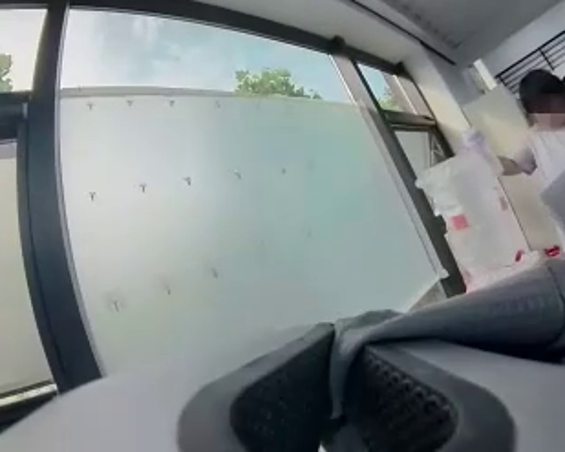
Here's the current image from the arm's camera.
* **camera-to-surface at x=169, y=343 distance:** 0.75 meters
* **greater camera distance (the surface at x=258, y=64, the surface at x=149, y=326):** The surface at x=258, y=64
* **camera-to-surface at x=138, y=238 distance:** 0.79 meters
